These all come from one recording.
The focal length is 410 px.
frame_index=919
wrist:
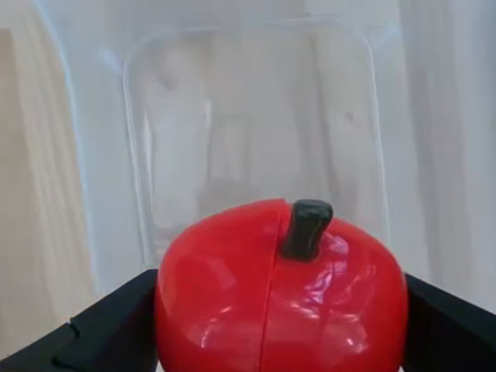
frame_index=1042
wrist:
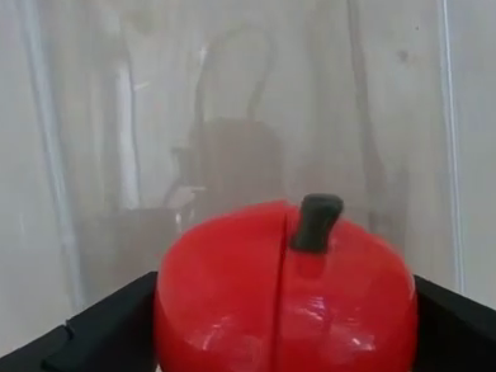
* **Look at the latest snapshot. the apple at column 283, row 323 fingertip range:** 1.5 inches.
